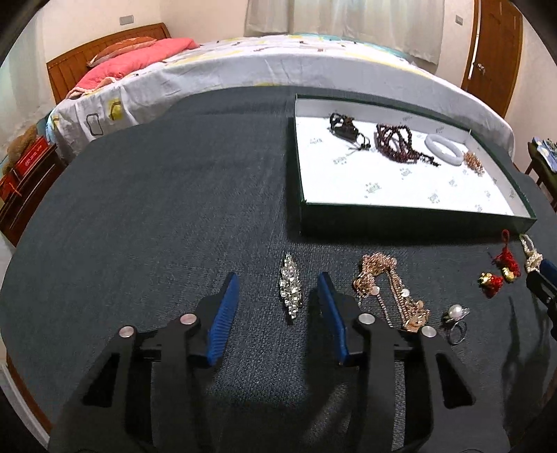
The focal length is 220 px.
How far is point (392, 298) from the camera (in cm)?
12.1
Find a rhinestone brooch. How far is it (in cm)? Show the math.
Location: (290, 288)
Endpoints: (279, 287), (301, 285)
Size in pixels = sqrt((301 - 279)^2 + (287 - 285)^2) = 22 px
Real size ≈ 1.3 cm
Depth = focal length * real size / size in pixels = 220 * 1.3 / 22 = 13.0 cm
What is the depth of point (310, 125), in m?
0.25
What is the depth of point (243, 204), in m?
0.17
